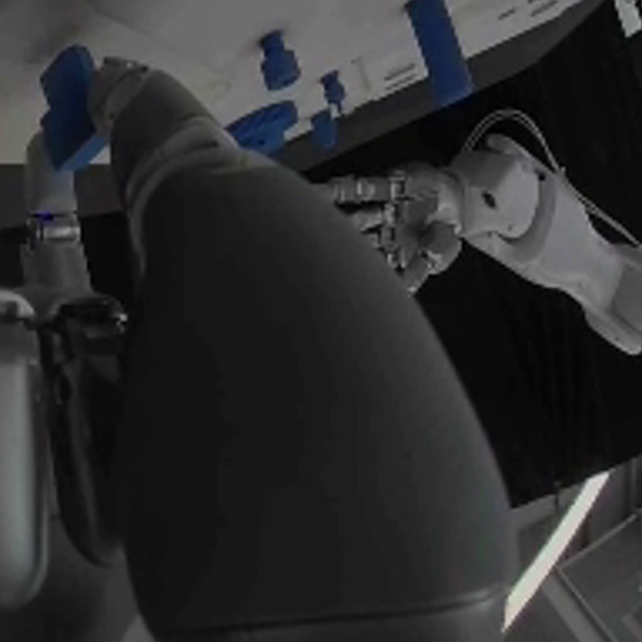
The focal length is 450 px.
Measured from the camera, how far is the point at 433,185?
548 millimetres

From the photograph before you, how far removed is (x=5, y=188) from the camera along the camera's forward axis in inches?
8.48

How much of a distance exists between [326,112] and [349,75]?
8.4cm

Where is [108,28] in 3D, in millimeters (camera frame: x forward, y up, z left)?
(113, 72, 60)

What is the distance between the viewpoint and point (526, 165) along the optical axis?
1.714ft

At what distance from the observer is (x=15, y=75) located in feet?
0.360

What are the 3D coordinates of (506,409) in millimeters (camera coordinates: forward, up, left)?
(1434, -227, -595)

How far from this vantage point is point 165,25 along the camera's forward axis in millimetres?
104

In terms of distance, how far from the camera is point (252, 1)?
0.115m

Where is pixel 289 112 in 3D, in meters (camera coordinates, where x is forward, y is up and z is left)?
(0.301, 0.115, 0.018)

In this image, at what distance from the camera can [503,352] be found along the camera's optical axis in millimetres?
1394

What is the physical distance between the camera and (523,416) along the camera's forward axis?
1464mm

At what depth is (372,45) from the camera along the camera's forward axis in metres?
0.203
